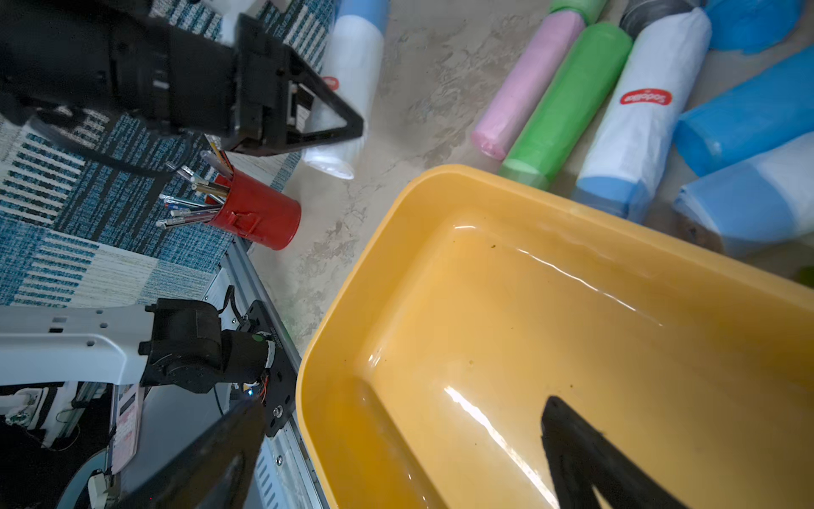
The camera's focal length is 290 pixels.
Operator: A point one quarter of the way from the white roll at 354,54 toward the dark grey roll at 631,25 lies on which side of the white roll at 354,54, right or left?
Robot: Right.
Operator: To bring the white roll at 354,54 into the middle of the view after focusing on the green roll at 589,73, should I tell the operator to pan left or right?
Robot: Left.
